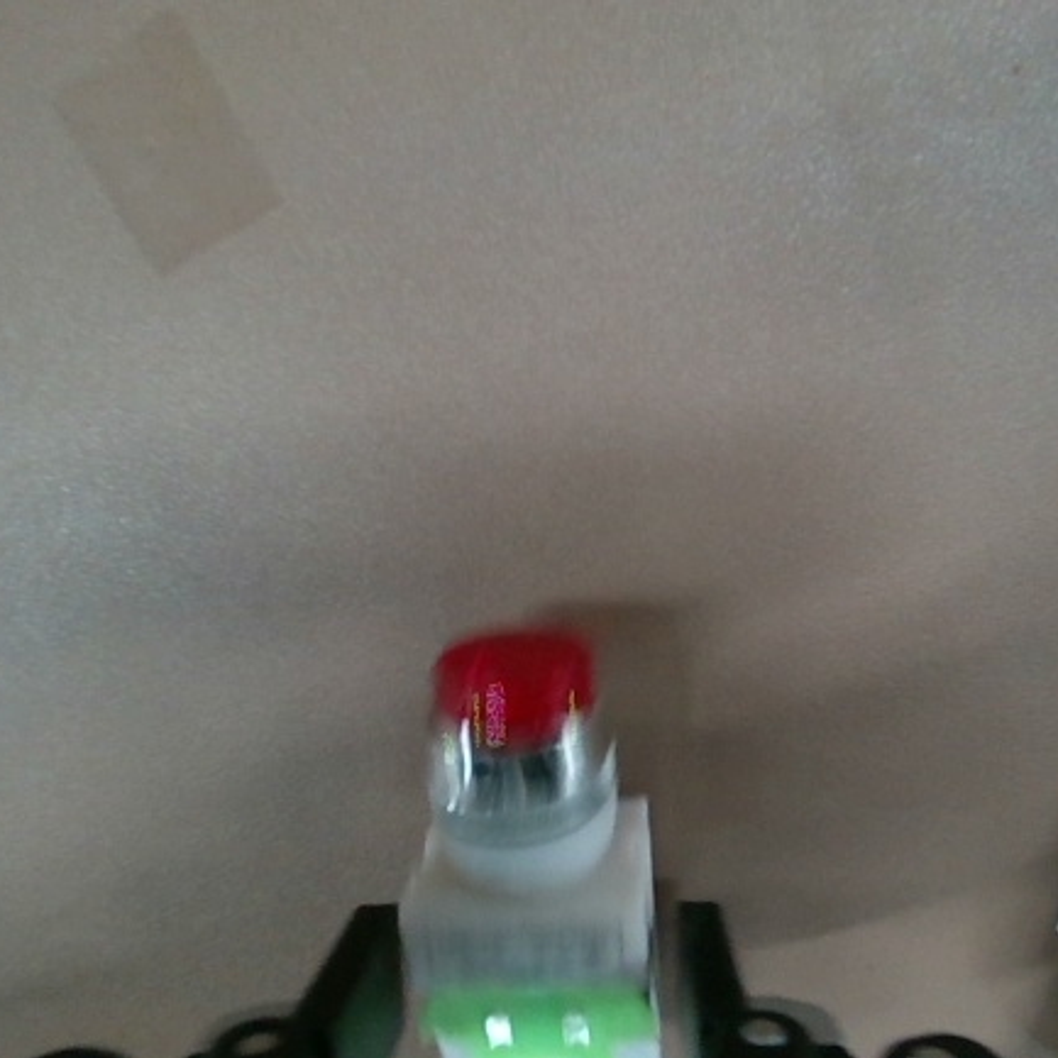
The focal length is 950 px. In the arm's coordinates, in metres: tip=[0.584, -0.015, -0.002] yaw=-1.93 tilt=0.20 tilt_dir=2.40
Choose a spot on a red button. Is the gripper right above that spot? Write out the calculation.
Red button: at (524, 858)
Spot straight below the gripper: (539, 955)
Error right in the picture ≈ 0.001 m
Error up in the picture ≈ 0.029 m
Picture right, in the arm's axes = (cos(yaw), sin(yaw)) = (cos(-1.93), sin(-1.93)) = (-0.352, -0.936)
Picture up, in the arm's axes = (-sin(yaw), cos(yaw)) = (0.936, -0.352)
Move = error right × picture right + error up × picture up = 0.001 × (-0.352, -0.936) + 0.029 × (0.936, -0.352) = (0.027, -0.011) m
Goal = tip + move = (0.584, -0.015) + (0.027, -0.011) = (0.611, -0.026) m
Length of the move = √(0.027² + (-0.011)²) = 0.029 m
Lined up (within 0.02 m)? 0.029 ≥ 0.02, so no
